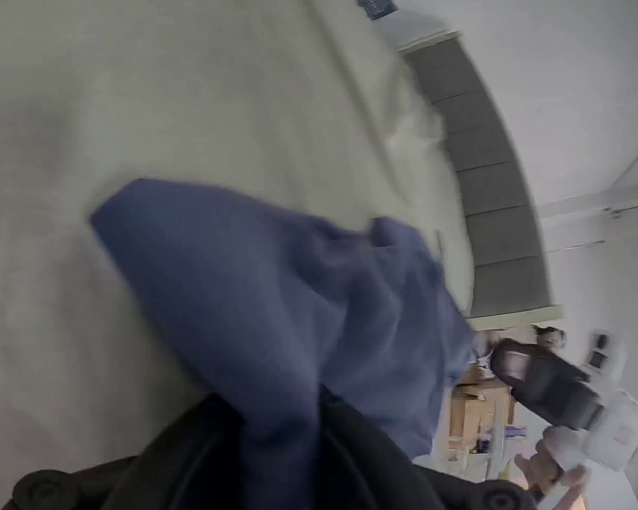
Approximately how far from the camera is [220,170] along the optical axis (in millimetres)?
111

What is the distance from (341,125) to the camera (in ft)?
0.767

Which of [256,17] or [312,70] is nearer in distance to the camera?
[256,17]

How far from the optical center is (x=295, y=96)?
0.579 feet

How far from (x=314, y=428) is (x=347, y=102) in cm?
27.4

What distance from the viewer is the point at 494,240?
84.8 centimetres

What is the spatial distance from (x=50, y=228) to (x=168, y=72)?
3.18 inches

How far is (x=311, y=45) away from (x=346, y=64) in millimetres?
79

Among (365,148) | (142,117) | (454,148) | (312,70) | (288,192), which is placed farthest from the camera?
(454,148)

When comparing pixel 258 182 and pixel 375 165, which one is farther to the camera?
pixel 375 165

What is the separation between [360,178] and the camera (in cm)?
24.3

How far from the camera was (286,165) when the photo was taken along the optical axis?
6.00 inches

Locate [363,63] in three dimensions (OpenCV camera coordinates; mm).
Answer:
(72, -278, 363)

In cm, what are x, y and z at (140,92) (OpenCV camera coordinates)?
(-6.3, -6.1, 8.2)

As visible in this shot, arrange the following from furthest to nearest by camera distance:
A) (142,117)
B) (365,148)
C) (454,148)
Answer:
(454,148)
(365,148)
(142,117)

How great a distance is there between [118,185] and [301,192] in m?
0.103

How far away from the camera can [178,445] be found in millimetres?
59

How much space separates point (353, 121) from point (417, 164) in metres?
0.289

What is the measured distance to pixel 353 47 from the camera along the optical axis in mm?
348

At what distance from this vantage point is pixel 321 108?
0.208 m

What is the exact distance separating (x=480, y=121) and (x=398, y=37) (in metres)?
0.572

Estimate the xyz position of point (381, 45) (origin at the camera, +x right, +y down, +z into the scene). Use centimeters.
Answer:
(17.3, -52.6, 60.6)

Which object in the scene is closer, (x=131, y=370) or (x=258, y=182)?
(x=131, y=370)
